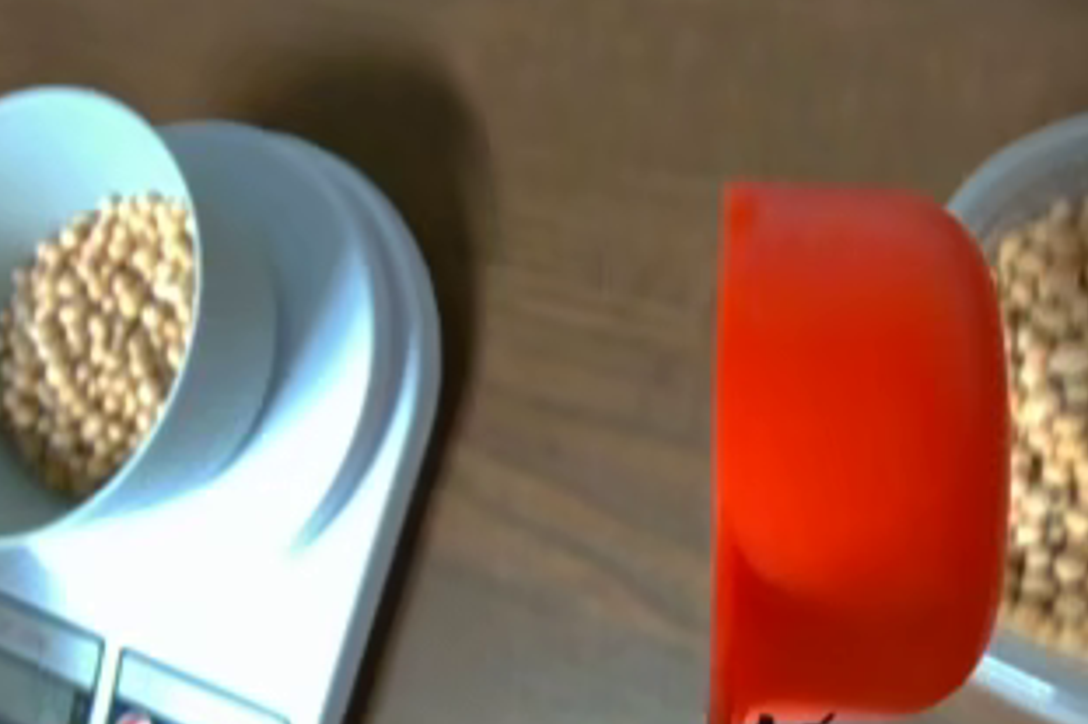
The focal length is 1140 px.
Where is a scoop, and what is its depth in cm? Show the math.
Pixel: (862, 341)
Opposite edges: (718, 500), (1004, 508)
Size in the image = √((1004 - 718)² + (508 - 500)²) = 286 px
Actual size ≈ 2.5 cm
Depth = focal length · actual size / size in the image = 1140 · 2.5 / 286 = 10.0 cm
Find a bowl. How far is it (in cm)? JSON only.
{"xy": [54, 148], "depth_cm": 30.9}
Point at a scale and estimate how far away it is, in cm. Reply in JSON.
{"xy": [145, 641], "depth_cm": 33.7}
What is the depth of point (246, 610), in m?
0.326
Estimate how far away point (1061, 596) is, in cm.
22.8
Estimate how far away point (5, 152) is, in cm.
30.8
